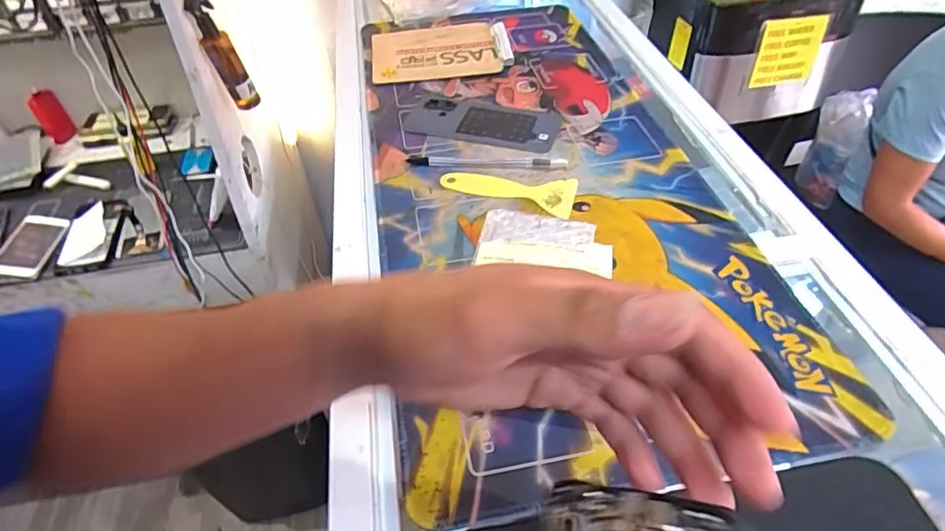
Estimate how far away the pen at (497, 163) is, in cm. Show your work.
Edge pixels: (406, 161), (568, 164)
Real size across the view ≈ 15.9 cm
Apparent size = √((568 − 406)² + (164 − 161)²) = 162 px
Focal length ≈ 540 px
Depth = focal length × real size ÷ apparent size = 540 × 15.9 ÷ 162 = 53.0 cm
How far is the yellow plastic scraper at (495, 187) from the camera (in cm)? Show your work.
Edge pixels: (440, 185), (577, 193)
Real size across the view ≈ 12.8 cm
Apparent size = √((577 − 440)² + (193 − 185)²) = 137 px
Depth = focal length × real size ÷ apparent size = 540 × 12.8 ÷ 137 = 50.5 cm
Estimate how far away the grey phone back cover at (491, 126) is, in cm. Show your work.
Edge pixels: (402, 113), (556, 136)
Real size across the view ≈ 16.9 cm
Apparent size = √((556 − 402)² + (136 − 113)²) = 156 px
Depth = focal length × real size ÷ apparent size = 540 × 16.9 ÷ 156 = 58.5 cm
